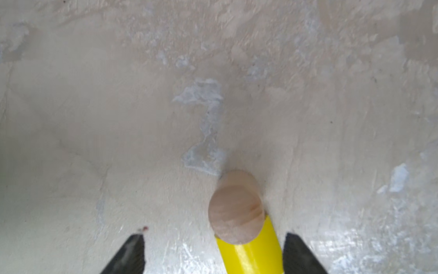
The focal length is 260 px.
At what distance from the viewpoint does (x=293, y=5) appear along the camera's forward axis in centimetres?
15.6

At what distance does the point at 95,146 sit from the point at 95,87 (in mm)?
38

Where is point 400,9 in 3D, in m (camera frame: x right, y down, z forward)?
(0.106, -0.070, 0.149)

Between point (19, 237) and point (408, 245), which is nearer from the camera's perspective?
point (408, 245)

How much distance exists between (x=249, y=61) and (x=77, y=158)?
0.433 ft

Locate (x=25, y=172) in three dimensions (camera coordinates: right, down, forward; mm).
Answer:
(-138, 23, 190)

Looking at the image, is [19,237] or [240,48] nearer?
[240,48]

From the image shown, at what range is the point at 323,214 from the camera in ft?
0.545

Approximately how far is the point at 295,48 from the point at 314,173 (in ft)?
0.236

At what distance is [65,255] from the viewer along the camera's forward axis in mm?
192

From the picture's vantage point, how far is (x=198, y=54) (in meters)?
0.167

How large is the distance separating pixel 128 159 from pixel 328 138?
0.418 feet

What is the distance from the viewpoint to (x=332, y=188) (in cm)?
16.4

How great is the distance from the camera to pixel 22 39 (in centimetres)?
18.2

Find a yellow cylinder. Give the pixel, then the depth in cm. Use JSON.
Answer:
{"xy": [251, 258], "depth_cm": 15.7}

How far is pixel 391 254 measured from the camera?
0.163 metres

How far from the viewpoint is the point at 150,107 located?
17.4 centimetres
